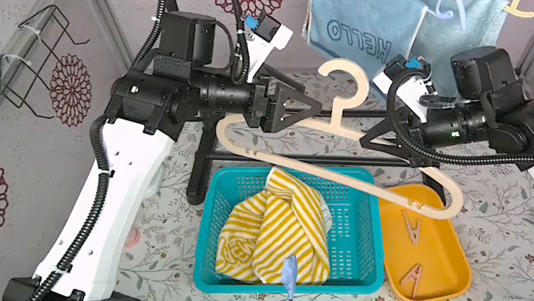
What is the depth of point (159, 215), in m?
0.95
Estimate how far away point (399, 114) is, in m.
0.58
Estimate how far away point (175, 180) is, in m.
1.01
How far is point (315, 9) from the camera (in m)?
0.85
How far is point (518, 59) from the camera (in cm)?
125.2
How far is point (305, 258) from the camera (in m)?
0.82
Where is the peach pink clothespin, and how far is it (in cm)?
(413, 233), 90.3 cm
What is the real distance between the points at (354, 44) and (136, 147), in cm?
50.5
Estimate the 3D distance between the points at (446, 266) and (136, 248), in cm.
66.8
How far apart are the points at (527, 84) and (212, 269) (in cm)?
105.4
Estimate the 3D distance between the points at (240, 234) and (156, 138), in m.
0.48
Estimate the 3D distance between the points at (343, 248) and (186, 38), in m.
0.60
